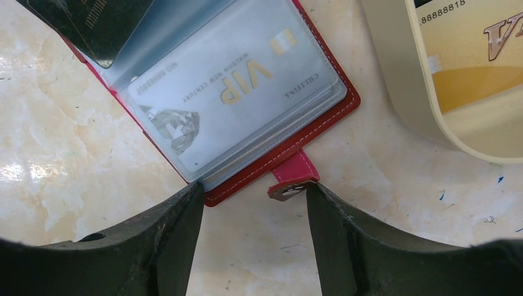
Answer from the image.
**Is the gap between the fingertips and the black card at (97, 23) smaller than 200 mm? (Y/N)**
Y.

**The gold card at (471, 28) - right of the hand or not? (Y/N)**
Y.

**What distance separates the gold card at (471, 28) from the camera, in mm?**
118 mm.

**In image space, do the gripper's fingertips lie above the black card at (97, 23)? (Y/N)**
N.

